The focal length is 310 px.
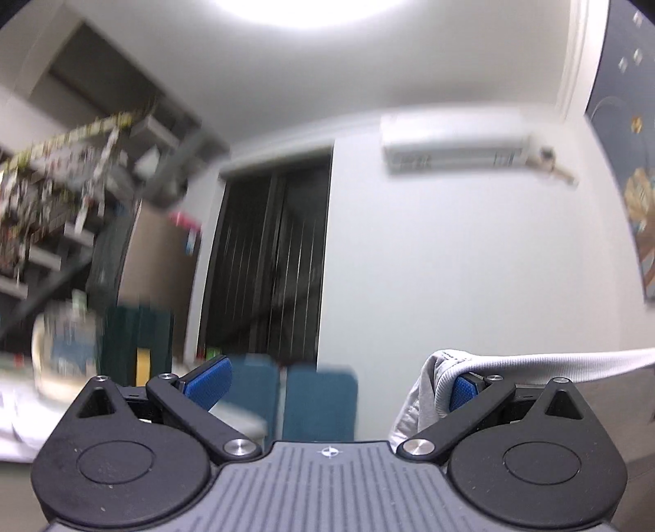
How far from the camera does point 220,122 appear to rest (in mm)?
1814

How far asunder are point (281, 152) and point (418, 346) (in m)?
1.522

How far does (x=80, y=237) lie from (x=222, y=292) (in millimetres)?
1068

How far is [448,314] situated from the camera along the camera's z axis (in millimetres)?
1328

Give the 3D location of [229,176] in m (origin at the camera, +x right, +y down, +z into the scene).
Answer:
(-0.773, -0.822, 2.148)

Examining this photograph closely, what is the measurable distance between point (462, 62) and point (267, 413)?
6.881 feet

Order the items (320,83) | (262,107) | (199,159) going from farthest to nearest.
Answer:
(199,159) → (262,107) → (320,83)

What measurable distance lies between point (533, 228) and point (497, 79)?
0.881 meters

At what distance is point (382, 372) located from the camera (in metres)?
1.367

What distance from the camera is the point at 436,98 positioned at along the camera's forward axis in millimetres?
1497

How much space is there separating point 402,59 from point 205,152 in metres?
1.633

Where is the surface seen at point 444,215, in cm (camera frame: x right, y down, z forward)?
(57.4, -35.4, 145.5)

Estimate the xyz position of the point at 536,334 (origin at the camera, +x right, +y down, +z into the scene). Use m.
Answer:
(0.927, 0.225, 1.152)

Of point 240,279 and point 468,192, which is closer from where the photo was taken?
point 468,192

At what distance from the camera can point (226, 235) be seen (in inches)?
79.53

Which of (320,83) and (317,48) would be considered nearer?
(317,48)

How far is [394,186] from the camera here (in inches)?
62.54

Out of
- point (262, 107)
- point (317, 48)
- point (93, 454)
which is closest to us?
point (93, 454)

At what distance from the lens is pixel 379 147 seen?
169.4cm

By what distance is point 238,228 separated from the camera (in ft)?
6.536

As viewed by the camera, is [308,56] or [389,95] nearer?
[308,56]

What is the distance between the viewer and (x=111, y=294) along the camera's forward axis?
1.416 m

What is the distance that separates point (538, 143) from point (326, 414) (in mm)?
1869
